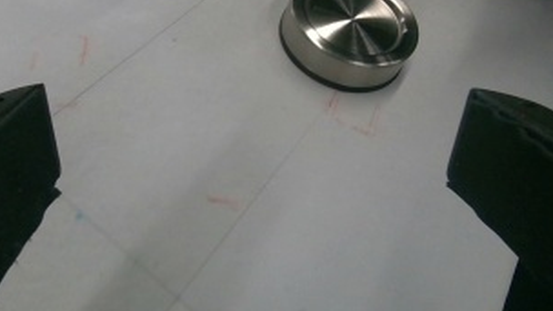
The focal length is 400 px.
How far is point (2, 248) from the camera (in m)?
0.069
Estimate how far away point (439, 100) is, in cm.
21.6
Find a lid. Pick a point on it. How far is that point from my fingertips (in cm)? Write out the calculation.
Where the fingertips would meet: pixel (246, 119), depth ≈ 10.8 cm
Lid: pixel (351, 28), depth ≈ 20.6 cm
Forward = object depth - fingertip depth = 20.6 - 10.8 = 9.8 cm
Right of the fingertips ≈ 5.9 cm
Down from the fingertips ≈ -5.2 cm
Total distance = sqrt(forward^2 + right^2 + down^2) = sqrt(9.8^2 + 5.9^2 + (-5.2)^2) = 12.6 cm
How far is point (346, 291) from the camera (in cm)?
15.6
